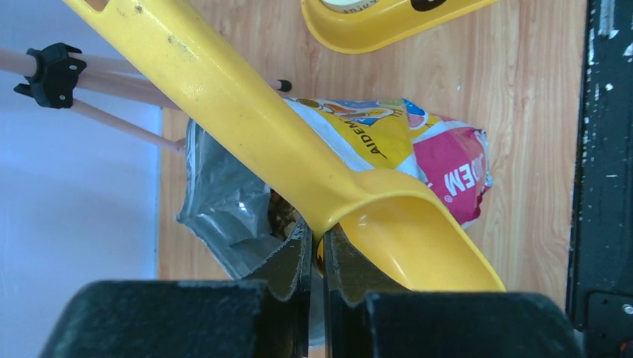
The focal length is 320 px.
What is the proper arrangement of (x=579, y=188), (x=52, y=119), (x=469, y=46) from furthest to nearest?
(x=52, y=119) → (x=469, y=46) → (x=579, y=188)

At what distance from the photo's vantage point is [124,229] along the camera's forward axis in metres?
0.624

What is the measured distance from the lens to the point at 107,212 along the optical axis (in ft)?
1.948

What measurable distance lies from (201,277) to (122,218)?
0.618 feet

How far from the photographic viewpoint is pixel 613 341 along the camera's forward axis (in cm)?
37.2

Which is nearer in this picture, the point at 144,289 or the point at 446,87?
the point at 144,289

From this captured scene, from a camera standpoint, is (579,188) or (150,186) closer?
(579,188)

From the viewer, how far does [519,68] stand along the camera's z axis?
41.3cm

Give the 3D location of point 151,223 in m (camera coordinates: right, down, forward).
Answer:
(-0.359, 0.087, 0.673)

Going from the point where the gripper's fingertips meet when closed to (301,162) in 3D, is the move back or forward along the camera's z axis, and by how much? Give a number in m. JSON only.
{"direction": "back", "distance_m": 0.042}

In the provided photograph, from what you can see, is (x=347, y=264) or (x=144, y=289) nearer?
(x=144, y=289)

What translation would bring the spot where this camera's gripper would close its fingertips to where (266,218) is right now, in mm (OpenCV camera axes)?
(-56, 21, 186)

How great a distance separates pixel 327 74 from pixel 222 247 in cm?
34.7

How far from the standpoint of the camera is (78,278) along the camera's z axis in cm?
55.4

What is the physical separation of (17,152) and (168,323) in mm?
624

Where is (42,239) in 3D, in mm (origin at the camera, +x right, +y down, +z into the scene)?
(-445, 90, 506)

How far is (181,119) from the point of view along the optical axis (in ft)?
2.118

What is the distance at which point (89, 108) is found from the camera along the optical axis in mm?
329

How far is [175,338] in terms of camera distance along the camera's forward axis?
0.030 metres

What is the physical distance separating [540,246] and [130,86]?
0.528 meters

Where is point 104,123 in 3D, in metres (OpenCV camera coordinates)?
(-0.238, -0.064, 0.349)

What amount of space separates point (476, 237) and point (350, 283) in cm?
41.4

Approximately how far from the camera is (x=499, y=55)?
1.382 feet

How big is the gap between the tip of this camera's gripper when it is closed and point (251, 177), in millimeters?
179

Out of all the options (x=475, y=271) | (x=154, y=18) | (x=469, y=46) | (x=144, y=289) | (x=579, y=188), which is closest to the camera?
(x=144, y=289)

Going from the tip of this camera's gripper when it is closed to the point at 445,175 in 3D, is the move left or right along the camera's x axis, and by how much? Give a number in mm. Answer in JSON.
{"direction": "right", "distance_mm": 118}

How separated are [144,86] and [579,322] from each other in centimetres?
59.3
